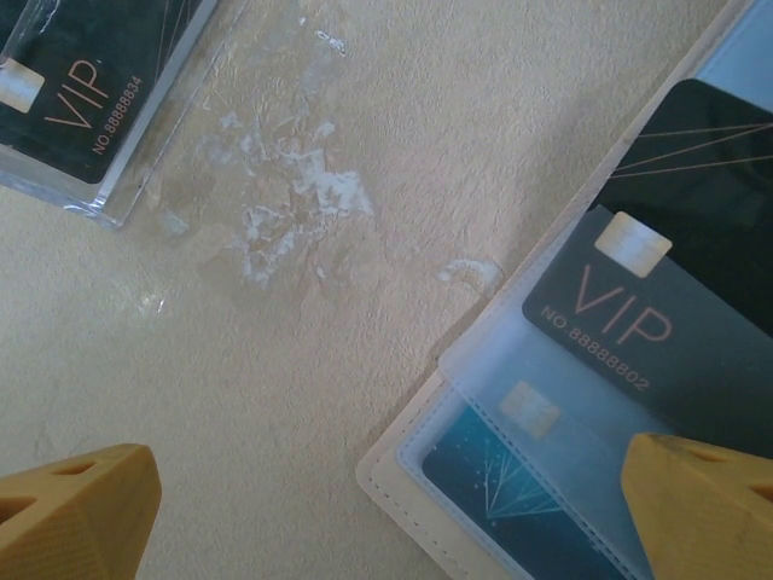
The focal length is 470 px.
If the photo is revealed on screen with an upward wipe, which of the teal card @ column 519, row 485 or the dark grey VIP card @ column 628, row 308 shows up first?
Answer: The teal card.
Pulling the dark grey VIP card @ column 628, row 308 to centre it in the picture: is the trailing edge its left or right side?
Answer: Right.
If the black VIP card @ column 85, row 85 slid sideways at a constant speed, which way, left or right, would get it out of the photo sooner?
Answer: Left.
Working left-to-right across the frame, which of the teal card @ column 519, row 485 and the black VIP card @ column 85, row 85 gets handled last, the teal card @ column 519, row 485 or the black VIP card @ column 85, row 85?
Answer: The teal card.
